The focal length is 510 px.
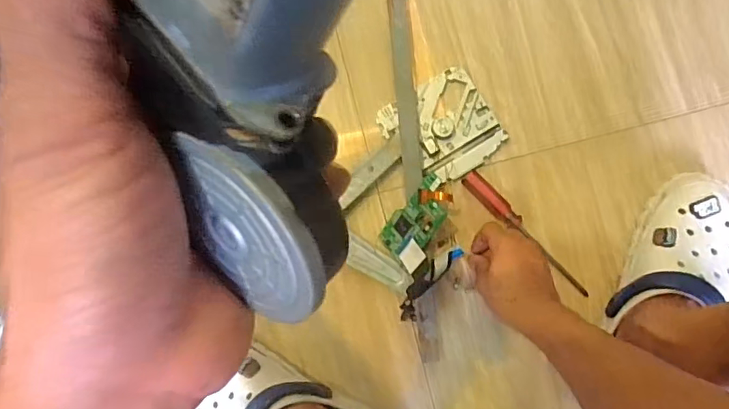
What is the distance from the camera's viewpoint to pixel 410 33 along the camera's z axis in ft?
2.032

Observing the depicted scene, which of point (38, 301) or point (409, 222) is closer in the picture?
point (38, 301)

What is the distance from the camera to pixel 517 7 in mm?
614

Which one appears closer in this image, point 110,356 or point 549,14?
point 110,356

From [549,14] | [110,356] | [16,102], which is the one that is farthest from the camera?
[549,14]

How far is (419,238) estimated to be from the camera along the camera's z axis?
22.17 inches

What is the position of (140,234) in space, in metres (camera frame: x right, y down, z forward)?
(-0.049, 0.007, 0.112)

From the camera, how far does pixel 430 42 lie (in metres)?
0.622

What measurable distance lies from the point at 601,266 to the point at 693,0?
33.1 centimetres

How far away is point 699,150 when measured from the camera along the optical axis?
0.595 meters

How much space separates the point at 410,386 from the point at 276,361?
158 mm

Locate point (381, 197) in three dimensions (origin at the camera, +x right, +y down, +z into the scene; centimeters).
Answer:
(2.0, -0.9, 61.6)

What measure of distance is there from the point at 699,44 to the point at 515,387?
0.453 metres

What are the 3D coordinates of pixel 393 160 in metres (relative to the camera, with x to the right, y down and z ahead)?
(0.033, -0.051, 0.593)

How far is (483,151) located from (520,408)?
30.0 cm

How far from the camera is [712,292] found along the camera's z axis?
49.9cm

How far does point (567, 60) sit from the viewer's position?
61.0 cm

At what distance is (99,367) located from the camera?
11.8 centimetres

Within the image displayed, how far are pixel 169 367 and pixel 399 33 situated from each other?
0.534m

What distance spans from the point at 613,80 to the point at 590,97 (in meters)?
0.035

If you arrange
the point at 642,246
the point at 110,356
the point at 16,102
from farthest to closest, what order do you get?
the point at 642,246 → the point at 110,356 → the point at 16,102

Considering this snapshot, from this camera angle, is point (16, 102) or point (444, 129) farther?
point (444, 129)

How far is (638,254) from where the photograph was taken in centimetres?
56.0
